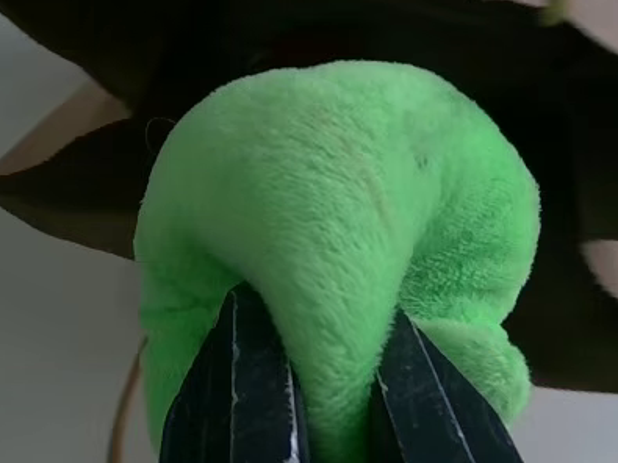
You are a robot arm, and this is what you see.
distance from camera to pixel (x=299, y=398) - 0.065 m
viewer distance to pixel (x=299, y=326) - 0.068 m
pixel (x=233, y=158) observed depth - 0.080 m
pixel (x=379, y=199) z-depth - 0.077 m
estimated depth of pixel (x=385, y=357) - 0.071 m
